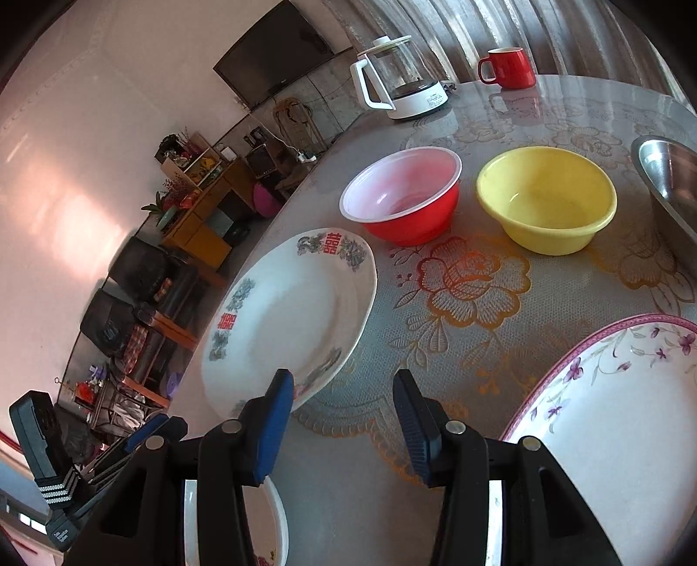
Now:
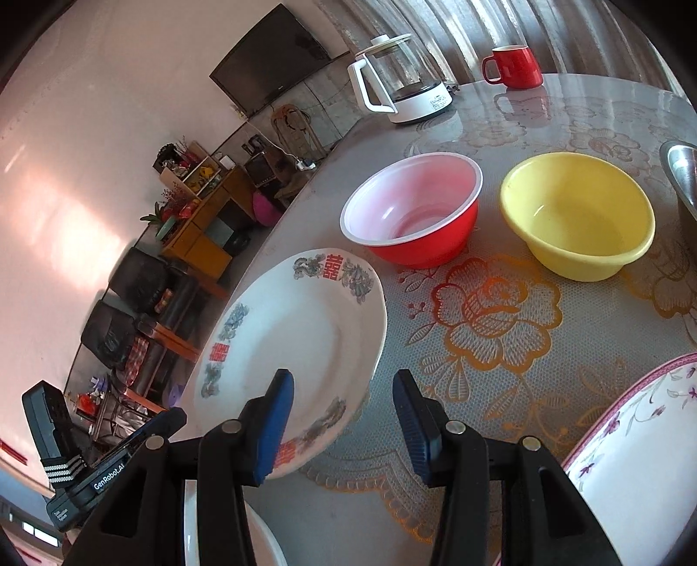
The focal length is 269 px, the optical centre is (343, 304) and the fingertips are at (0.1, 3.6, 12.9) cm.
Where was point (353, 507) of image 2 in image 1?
[346, 451]
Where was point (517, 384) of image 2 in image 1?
[489, 338]
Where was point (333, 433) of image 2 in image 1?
[329, 376]
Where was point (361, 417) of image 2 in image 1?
[355, 370]
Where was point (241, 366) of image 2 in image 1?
[247, 335]
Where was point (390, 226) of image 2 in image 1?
[384, 209]
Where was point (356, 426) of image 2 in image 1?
[350, 377]
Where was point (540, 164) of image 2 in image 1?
[517, 157]
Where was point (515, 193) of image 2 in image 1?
[491, 182]
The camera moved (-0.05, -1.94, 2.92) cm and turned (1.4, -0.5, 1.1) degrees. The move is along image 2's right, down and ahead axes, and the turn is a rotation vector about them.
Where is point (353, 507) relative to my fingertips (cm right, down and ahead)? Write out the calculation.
Match in image 1: (346, 451)
Lens distortion: too large to triangulate
Depth by eye: about 12.1 cm
Right of the camera: about 0.6 cm
Down from the camera: about 11.6 cm
Offset = (right, down, depth) - fingertips = (0.6, 11.6, 12.1) - (0.1, 3.6, 12.9) = (0.5, 8.0, -0.8) cm
Would the fingertips close on that exact spot? no
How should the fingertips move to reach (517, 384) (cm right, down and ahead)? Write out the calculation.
Match in image 1: (489, 338)
Lens distortion: too large to triangulate
Depth by eye: about 11.4 cm
Right of the camera: about 9.1 cm
Down from the camera: about 4.2 cm
Offset = (right, down, depth) - fingertips = (9.1, 4.2, 11.4) - (0.1, 3.6, 12.9) = (9.0, 0.6, -1.5) cm
Would the fingertips close on that exact spot? no
